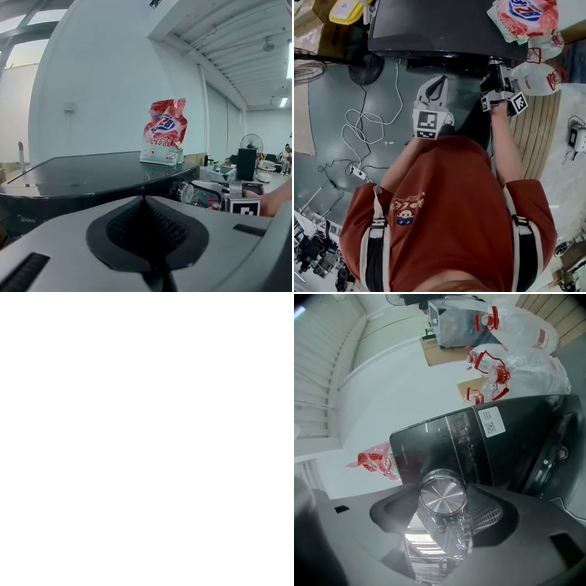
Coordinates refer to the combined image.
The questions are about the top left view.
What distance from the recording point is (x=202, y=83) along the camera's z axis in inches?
67.28

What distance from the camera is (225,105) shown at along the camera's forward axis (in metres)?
2.820

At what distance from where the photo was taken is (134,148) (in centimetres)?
106.5

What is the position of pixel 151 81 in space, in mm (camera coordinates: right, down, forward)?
(73, -793, 1124)

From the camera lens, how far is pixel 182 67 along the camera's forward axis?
1430 millimetres

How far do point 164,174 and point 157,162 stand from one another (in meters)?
0.107

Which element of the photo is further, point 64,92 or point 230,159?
point 230,159

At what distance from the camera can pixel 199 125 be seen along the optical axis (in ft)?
5.492

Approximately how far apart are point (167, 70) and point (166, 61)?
0.609 feet

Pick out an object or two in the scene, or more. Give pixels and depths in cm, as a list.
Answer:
- dial [185, 192]: 25.3 cm

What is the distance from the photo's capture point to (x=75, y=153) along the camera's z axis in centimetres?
78.6

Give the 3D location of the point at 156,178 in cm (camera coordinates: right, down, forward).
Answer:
(2.4, 7.5, 22.8)

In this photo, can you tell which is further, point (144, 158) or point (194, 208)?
point (144, 158)

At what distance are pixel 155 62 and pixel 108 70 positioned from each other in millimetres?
677

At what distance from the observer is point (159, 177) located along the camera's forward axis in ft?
0.764

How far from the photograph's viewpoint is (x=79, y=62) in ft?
2.344

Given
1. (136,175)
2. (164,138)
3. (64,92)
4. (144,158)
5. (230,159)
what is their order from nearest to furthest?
(136,175), (164,138), (144,158), (64,92), (230,159)

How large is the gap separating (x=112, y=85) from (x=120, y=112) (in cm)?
30.6
